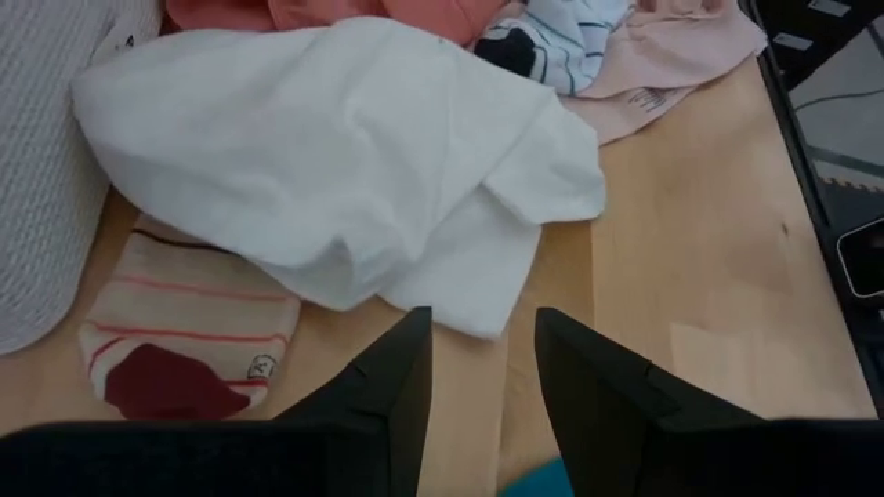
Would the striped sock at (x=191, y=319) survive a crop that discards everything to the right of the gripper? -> yes
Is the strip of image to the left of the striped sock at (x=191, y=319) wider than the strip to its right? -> no
